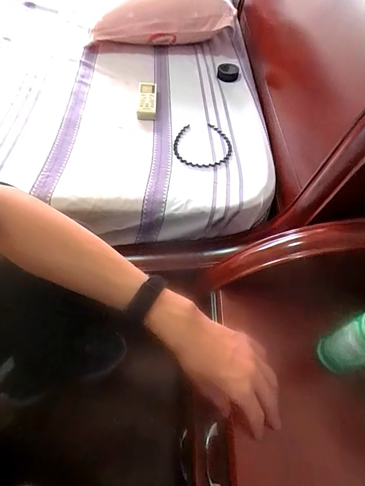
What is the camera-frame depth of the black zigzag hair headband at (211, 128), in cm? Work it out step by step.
Opposite edges: (172, 146), (232, 146)
Real size across the view ≈ 12.7 cm
Apparent size = 232 - 172 = 60 px
Focal length ≈ 290 px
Distance = focal length · real size / apparent size = 290 · 12.7 / 60 = 61.4 cm
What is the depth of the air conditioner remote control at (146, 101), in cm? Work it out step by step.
Opposite edges: (148, 82), (145, 120)
Real size across the view ≈ 9.0 cm
Apparent size = √((148 - 145)² + (120 - 82)²) = 38 px
Distance = focal length · real size / apparent size = 290 · 9.0 / 38 = 68.7 cm
